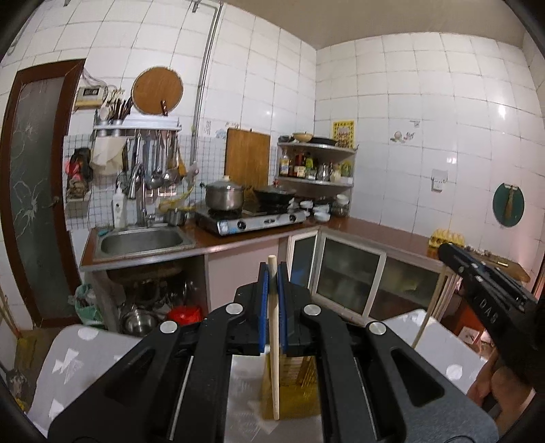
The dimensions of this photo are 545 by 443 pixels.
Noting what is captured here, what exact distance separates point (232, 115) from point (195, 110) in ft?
1.040

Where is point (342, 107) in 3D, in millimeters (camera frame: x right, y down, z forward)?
(717, -1125, 1865)

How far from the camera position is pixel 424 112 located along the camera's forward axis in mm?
1272

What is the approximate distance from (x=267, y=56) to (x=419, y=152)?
160.5cm

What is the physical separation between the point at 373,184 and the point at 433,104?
3.181ft

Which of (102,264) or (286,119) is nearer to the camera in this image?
(102,264)

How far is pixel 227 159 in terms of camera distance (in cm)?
154.1

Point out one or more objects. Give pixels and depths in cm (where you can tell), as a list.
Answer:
- yellow holder (293,392): 23.0 cm
- white table (85,354)
- upright chopstick (273,341)

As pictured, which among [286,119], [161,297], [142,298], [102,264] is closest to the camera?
[102,264]

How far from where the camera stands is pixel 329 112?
1.983 m

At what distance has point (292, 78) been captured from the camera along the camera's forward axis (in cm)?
180.7

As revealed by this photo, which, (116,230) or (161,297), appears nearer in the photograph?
(116,230)

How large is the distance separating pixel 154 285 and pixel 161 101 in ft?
3.832

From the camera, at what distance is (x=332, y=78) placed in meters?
1.878

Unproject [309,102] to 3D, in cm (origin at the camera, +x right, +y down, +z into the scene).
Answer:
(40.5, -125.1, 204.3)

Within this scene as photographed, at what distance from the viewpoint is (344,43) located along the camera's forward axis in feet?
5.431

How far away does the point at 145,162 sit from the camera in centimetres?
111.2

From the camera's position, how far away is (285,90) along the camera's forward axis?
70.40 inches
